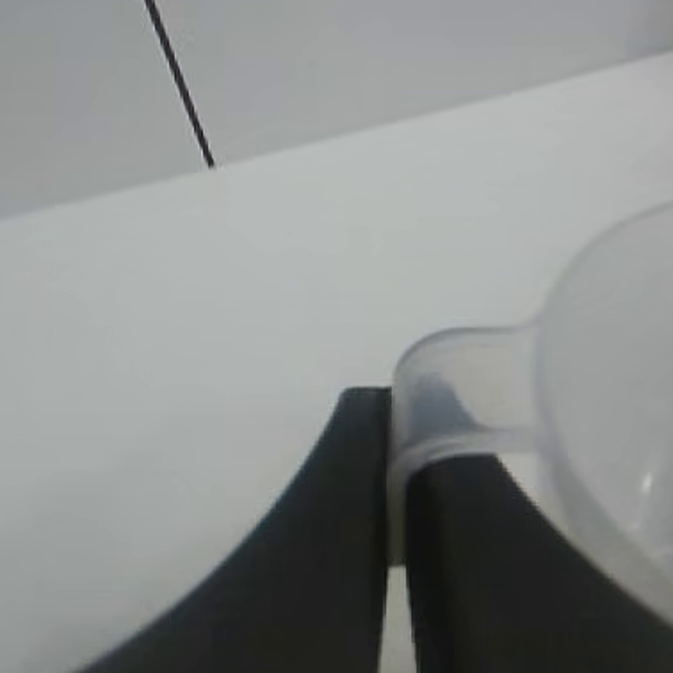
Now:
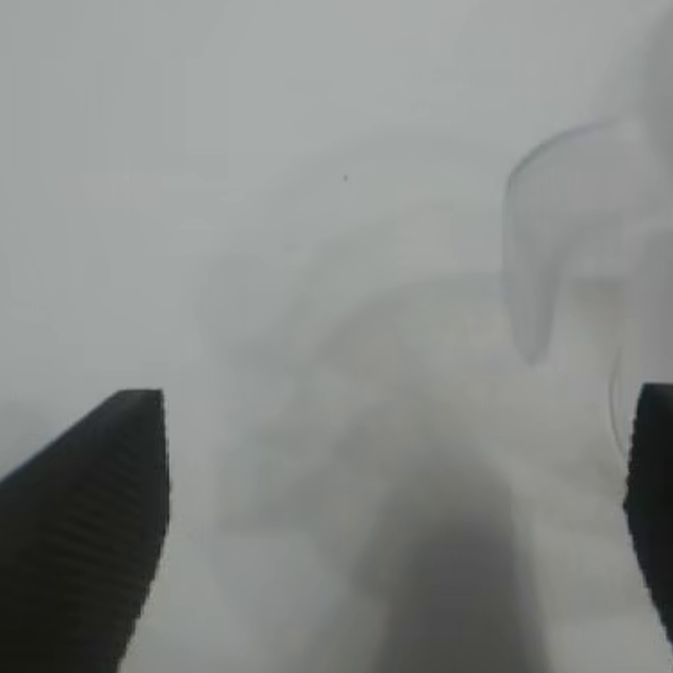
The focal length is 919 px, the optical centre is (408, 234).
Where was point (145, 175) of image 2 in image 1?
[221, 455]
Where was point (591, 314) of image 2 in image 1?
hidden
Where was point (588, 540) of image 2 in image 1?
out of view
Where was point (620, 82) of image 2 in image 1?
[612, 356]
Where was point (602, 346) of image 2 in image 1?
hidden
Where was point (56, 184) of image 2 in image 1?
[149, 466]
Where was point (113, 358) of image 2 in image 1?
hidden
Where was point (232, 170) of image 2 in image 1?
[293, 448]
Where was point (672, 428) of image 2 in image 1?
on the gripper
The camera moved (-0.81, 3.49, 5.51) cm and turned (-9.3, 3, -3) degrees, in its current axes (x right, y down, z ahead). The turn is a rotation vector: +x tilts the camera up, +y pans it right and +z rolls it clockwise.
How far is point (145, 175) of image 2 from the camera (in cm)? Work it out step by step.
Match in image 1: (221, 455)
Lens distortion: small
With the camera's turn undone = (221, 455) rotated by (9.3, -3, 3) degrees = (168, 292)
Shift in y = 292 − 175 = 117 px
Pixels from centre = 292 − 234 = 58 px
Depth = (focal length × move down − pixels from centre × move ahead) ÷ shift = (919 × 3.49 − 58 × 5.51) ÷ 117 = (3207.31 − 319.58) ÷ 117 = 2887.73 ÷ 117 = 24.7 cm
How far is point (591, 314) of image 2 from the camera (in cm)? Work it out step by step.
Match in image 1: hidden, so can't triangulate
Depth by eye ≈ 19.9 cm
